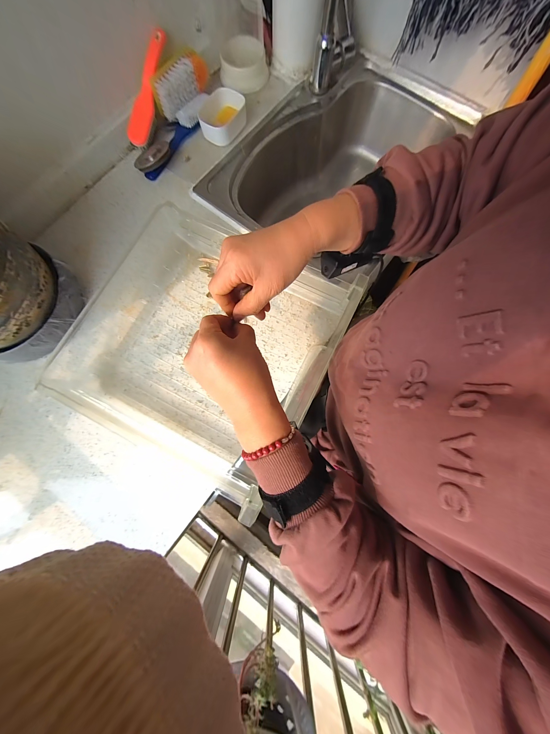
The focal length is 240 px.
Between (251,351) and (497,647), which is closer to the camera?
(497,647)

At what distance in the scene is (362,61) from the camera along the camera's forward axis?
575 millimetres

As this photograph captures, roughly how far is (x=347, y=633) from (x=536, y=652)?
4.68 inches

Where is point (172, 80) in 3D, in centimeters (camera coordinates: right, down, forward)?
(-19.9, -55.6, 47.1)

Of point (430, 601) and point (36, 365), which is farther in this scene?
point (36, 365)

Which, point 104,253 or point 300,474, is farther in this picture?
point 104,253

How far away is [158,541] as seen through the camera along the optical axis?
0.39 meters

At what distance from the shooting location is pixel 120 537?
382 mm

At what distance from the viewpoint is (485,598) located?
0.14 meters

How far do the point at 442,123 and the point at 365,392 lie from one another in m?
0.74

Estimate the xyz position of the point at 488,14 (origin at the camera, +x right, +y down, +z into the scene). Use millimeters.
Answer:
(360, -595, 410)

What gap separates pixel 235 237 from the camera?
0.791 ft

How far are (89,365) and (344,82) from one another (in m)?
0.84

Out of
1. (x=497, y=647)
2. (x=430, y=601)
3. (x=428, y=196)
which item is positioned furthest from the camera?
(x=428, y=196)

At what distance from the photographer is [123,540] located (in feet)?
1.24

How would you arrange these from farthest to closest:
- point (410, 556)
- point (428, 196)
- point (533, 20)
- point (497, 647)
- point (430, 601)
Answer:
point (533, 20) → point (428, 196) → point (410, 556) → point (430, 601) → point (497, 647)

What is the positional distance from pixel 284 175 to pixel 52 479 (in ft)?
2.69

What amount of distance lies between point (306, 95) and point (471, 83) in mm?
345

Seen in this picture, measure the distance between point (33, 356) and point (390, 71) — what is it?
3.177 ft

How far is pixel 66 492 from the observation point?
0.40 m

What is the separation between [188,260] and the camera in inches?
18.93

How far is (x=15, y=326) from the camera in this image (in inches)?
14.73

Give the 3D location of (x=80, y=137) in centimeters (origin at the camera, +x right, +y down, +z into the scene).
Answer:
(-37.7, -44.4, 47.1)
